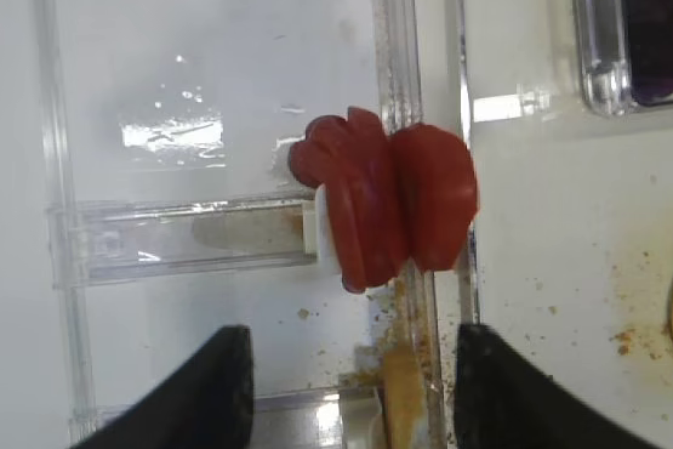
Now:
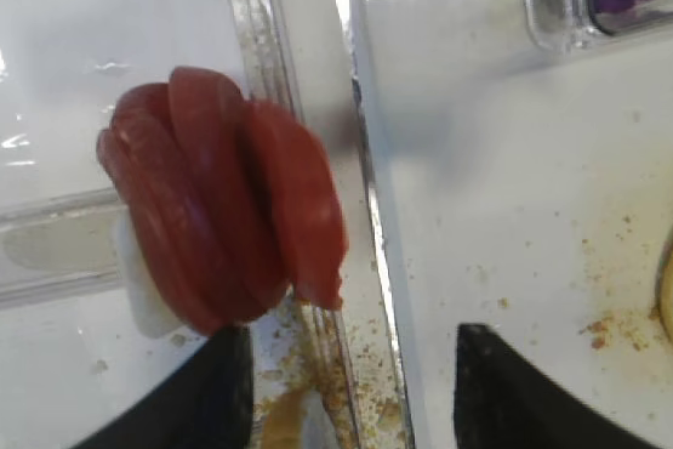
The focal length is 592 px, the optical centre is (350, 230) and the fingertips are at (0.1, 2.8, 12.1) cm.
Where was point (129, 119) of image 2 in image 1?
[327, 129]
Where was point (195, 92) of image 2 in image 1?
[366, 120]
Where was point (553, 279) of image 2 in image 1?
[590, 295]
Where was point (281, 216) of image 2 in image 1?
[428, 200]
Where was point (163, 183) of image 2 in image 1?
[356, 169]
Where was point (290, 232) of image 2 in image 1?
[434, 210]
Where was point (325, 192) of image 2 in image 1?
[468, 175]
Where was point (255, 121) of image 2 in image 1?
[407, 140]
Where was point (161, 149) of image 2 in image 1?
[353, 148]
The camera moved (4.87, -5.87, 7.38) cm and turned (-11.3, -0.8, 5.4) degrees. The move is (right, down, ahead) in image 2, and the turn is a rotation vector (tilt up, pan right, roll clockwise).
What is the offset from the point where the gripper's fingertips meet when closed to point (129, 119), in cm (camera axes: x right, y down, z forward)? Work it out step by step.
In image 1: (327, 129)
Lens distortion: small
Without the rotation = (327, 129) rotated by (11.3, 0.8, -5.4) degrees = (319, 6)
Shift in x = 319 − 129 = 190 px
Pixels from centre = 319 − 350 = -31 px
Depth = (focal length × move right − pixels from centre × move ahead) ÷ shift = (592 × 4.87 − (-31) × 7.38) ÷ 190 = (2883.04 − (-228.78)) ÷ 190 = 3111.82 ÷ 190 = 16.4 cm
Right of the camera = (x − centre x) × depth ÷ focal length = (129 − 350) × 16.4 ÷ 592 = -6.1 cm
Down from the camera = (y − centre y) × depth ÷ focal length = (119 − 230) × 16.4 ÷ 592 = -3.1 cm
From the fingertips = (right, down, depth) − fingertips = (-6.1, -3.1, 16.4) − (0.1, 2.8, 12.1) = (-6.2, -5.9, 4.3) cm
Would the fingertips close on that exact spot? no
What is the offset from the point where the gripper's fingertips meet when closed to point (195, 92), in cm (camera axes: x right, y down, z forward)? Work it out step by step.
In image 1: (366, 120)
Lens distortion: small
Without the rotation = (366, 120) rotated by (11.3, 0.8, -5.4) degrees = (359, -9)
Shift in x = 359 − 195 = 164 px
Pixels from centre = 359 − 350 = 9 px
Depth = (focal length × move right − pixels from centre × move ahead) ÷ shift = (592 × 4.87 − 9 × 7.38) ÷ 164 = (2883.04 − 66.42) ÷ 164 = 2816.62 ÷ 164 = 17.2 cm
Right of the camera = (x − centre x) × depth ÷ focal length = (195 − 350) × 17.2 ÷ 592 = -4.5 cm
Down from the camera = (y − centre y) × depth ÷ focal length = (92 − 230) × 17.2 ÷ 592 = -4.0 cm
From the fingertips = (right, down, depth) − fingertips = (-4.5, -4.0, 17.2) − (0.1, 2.8, 12.1) = (-4.6, -6.8, 5.1) cm
Would the fingertips close on that exact spot? no
